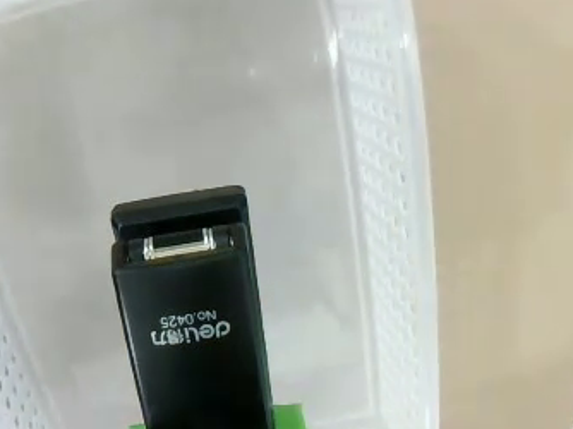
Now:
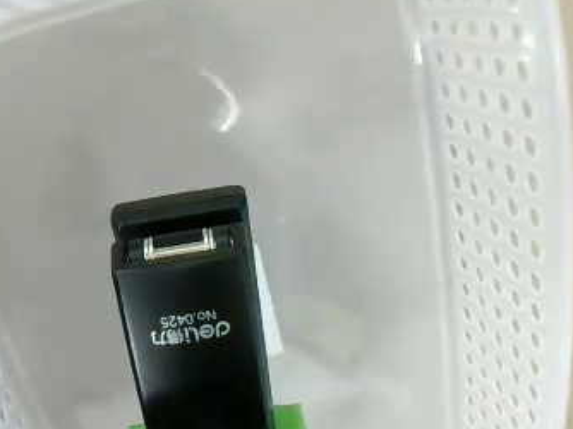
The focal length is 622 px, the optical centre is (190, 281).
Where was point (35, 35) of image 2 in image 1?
[23, 19]
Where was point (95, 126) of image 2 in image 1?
[66, 90]
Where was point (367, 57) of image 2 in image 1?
[292, 43]
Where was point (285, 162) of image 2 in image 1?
[219, 126]
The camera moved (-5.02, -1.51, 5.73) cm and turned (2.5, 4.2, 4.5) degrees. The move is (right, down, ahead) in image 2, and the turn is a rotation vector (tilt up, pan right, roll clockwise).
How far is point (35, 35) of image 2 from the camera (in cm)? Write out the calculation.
In image 1: (23, 19)
Lens distortion: too large to triangulate
Depth ≈ 20.2 cm
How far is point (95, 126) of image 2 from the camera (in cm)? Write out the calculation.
In image 1: (66, 90)
Lens distortion: too large to triangulate
Depth ≈ 21.8 cm
